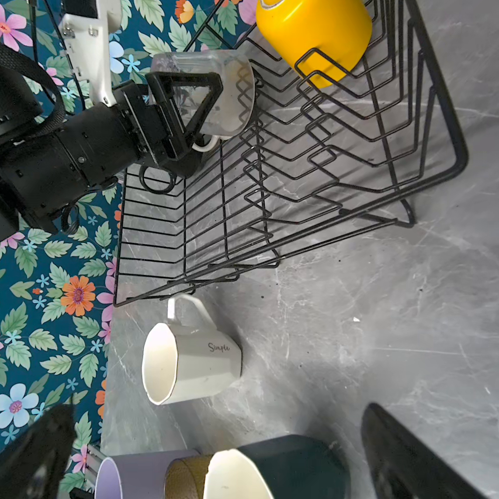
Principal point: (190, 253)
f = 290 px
(1) Starting at the gripper's fingertips, how far do you go along each camera axis (x right, y down, z forward) to get to the lilac tumbler? Answer in centimeters as x, y, z.
Solution: (-9.4, 19.3, 24.6)
